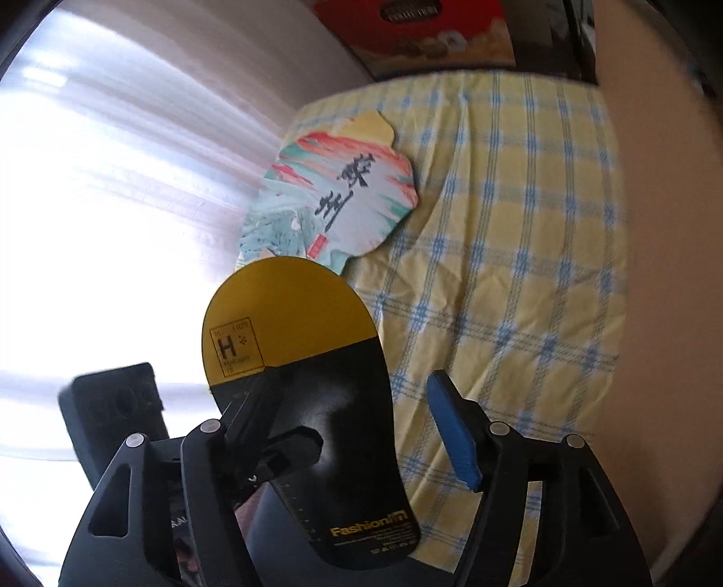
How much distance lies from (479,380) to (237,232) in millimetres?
496

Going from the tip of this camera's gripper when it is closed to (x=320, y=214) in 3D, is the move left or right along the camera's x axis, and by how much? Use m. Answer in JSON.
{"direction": "left", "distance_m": 0.033}

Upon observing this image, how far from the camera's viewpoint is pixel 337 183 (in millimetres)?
242

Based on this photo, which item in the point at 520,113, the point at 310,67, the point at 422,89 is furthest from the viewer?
the point at 310,67

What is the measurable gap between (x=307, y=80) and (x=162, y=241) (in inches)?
14.25

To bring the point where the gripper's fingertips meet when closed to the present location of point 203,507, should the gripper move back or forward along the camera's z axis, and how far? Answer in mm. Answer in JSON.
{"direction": "back", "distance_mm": 91}

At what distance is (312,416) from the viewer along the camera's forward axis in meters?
0.10

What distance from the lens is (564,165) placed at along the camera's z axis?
0.14 meters

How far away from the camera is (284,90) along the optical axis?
31.8cm

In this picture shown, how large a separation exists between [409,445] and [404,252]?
0.14 meters

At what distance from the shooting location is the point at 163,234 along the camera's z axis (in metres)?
0.39

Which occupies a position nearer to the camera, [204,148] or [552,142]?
[552,142]

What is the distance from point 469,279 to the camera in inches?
6.95

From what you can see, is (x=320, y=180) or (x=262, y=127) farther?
(x=262, y=127)

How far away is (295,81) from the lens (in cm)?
32.3

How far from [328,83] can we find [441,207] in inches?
14.44

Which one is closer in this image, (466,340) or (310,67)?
(466,340)

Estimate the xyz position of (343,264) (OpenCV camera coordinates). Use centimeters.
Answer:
(-1.0, -3.0, 23.1)

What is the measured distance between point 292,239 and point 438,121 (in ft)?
0.58

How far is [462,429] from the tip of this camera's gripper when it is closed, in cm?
6.4

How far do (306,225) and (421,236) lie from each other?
0.360 feet

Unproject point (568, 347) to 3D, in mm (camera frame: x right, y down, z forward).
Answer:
(132, 29, 133)

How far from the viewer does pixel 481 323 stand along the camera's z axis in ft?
0.55

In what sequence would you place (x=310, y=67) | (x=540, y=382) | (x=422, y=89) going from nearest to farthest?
(x=540, y=382), (x=422, y=89), (x=310, y=67)

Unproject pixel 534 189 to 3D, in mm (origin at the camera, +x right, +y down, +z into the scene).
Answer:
(128, -80, 158)

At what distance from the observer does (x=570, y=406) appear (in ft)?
0.41

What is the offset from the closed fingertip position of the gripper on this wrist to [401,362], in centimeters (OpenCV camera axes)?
(3.1, 0.7, 6.2)
